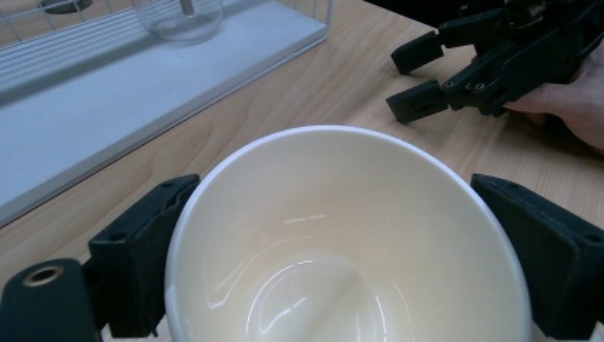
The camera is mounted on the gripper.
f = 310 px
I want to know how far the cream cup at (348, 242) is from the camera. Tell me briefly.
The z-distance from the camera to the cream cup at (348, 242) is 12.0 cm.

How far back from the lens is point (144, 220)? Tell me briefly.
Relative to the camera, point (144, 220) sits at a depth of 7.0 cm.

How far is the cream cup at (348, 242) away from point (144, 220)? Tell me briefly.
The direct distance between the cream cup at (348, 242) and point (144, 220) works out to 7.5 cm.

